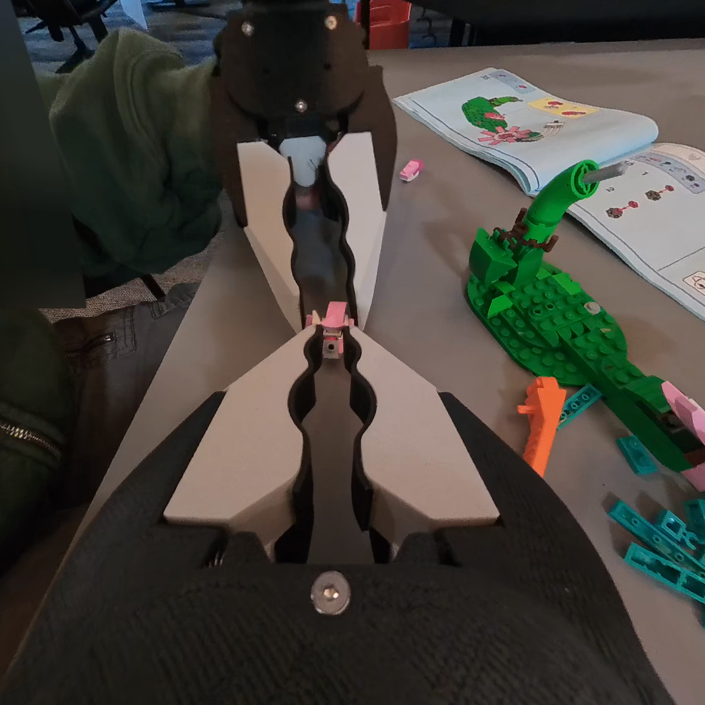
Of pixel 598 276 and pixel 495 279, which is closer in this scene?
pixel 495 279

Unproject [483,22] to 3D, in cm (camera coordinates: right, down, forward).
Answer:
(15.9, -40.5, 43.3)

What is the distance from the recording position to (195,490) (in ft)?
0.221

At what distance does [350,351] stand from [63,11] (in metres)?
2.784

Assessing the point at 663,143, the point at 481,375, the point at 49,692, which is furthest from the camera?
the point at 663,143

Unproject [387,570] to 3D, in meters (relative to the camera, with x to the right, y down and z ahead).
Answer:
(0.005, 0.034, 0.052)

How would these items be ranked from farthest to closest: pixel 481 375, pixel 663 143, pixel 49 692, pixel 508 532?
1. pixel 663 143
2. pixel 481 375
3. pixel 508 532
4. pixel 49 692

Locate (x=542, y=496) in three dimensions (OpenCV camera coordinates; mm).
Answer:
(38, 29, 69)

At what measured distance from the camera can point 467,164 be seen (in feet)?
0.953

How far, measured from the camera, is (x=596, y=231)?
23.1 cm

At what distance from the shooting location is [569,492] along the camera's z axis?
152 millimetres

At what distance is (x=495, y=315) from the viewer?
0.648 ft

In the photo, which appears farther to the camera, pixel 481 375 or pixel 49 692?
pixel 481 375

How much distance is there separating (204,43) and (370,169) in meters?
3.463

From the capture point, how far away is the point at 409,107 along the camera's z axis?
342mm

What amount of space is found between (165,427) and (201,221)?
0.571 feet

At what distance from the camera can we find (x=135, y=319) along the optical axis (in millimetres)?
316

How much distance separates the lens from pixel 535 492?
0.070m

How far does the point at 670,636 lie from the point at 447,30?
2208 mm

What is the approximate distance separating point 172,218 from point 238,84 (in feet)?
0.411

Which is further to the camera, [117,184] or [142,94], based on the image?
[117,184]

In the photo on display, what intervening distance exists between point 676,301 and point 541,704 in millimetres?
243

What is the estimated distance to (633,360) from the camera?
0.612 feet
